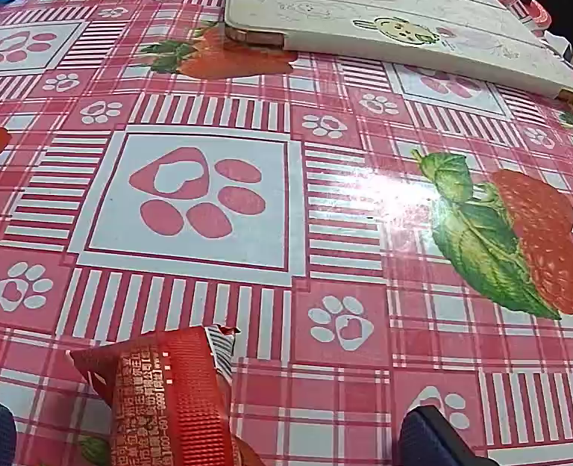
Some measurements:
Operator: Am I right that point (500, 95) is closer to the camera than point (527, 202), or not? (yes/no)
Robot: no
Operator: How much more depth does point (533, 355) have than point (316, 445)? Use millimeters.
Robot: 26mm
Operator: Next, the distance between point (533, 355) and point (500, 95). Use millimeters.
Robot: 172mm
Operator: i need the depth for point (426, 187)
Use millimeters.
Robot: 176mm
